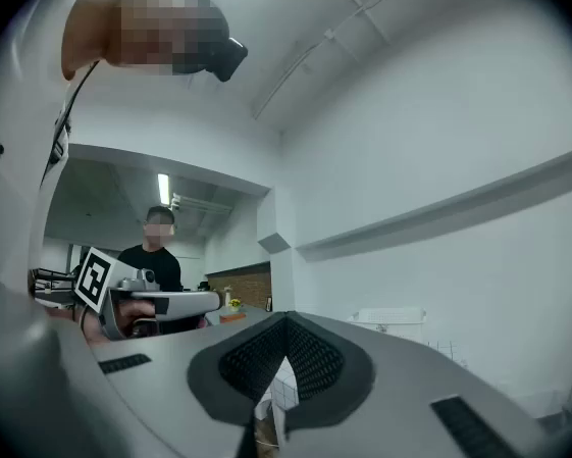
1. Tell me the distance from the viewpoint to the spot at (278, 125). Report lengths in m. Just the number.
1.963
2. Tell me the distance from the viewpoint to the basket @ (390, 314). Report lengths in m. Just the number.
0.703
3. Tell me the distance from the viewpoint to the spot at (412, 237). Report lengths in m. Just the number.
0.796
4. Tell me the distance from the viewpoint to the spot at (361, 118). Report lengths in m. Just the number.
1.013
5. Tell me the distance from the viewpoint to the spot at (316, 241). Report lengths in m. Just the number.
1.260
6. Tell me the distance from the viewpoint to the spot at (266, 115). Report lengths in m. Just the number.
1.798
